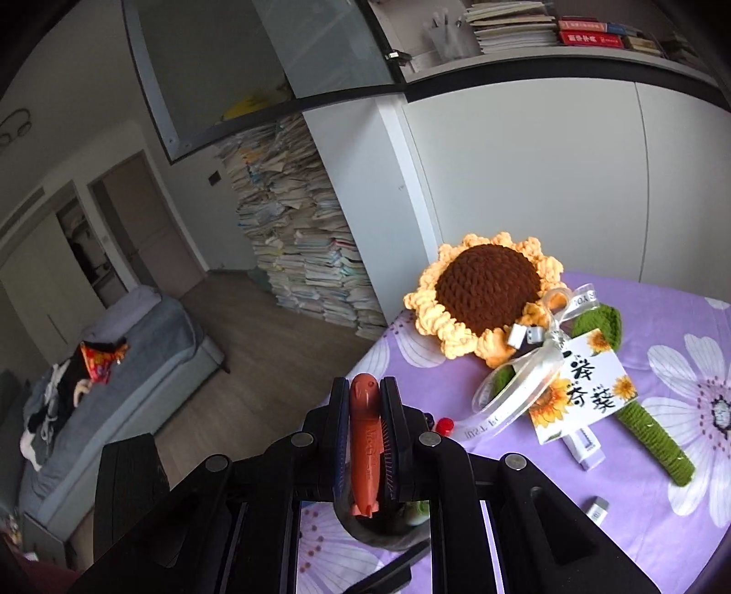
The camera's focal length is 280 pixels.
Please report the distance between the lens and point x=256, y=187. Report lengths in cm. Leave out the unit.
111.4

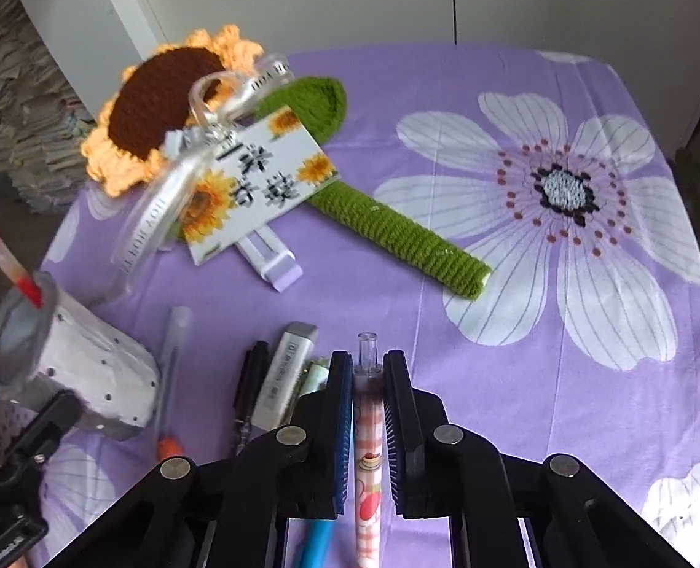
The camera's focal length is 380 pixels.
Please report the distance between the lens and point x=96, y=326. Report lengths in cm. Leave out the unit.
17.4

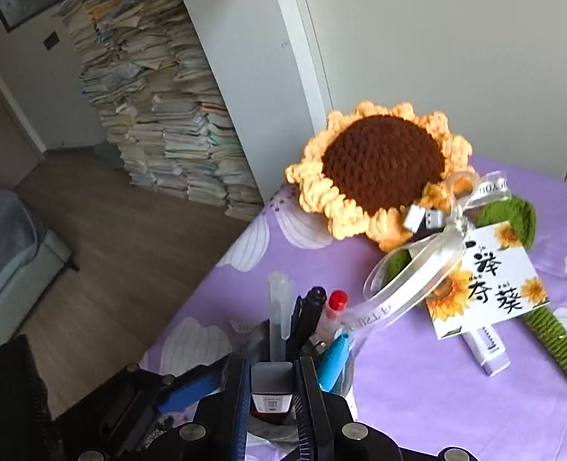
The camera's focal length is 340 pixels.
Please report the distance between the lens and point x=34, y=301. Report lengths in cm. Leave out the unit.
112.8

